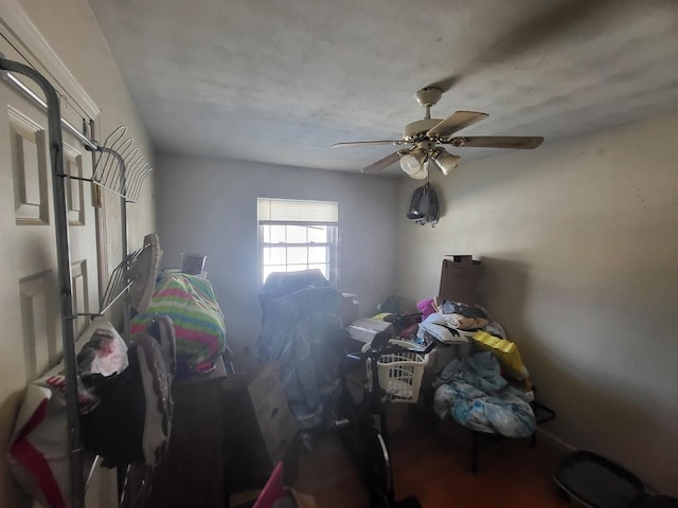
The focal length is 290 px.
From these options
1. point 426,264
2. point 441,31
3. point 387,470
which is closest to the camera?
point 441,31

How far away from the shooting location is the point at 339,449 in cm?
238

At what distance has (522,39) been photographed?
46.2 inches

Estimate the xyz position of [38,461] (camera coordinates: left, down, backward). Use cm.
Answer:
(58, 40, -57)

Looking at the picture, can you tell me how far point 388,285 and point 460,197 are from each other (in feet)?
5.30

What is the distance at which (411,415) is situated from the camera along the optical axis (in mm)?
2797

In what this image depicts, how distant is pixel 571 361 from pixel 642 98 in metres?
1.89

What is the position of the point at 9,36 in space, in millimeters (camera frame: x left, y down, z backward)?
(634, -419, -565)

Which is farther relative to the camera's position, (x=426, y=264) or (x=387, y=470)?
(x=426, y=264)

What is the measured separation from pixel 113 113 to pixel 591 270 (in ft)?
10.4

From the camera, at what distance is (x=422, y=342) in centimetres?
269

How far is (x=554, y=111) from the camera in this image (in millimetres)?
1863

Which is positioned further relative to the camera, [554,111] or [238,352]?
[238,352]

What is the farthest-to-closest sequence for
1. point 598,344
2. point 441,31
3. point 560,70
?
1. point 598,344
2. point 560,70
3. point 441,31

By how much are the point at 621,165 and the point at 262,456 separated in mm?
3086

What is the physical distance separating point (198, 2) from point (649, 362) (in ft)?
10.3

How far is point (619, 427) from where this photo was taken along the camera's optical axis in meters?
2.11

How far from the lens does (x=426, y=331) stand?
2.72 metres

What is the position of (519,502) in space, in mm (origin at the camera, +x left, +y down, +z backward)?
(-1192, 1639, -1940)

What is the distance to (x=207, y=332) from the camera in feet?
4.39

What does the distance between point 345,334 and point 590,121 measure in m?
2.33

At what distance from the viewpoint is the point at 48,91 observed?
21.1 inches
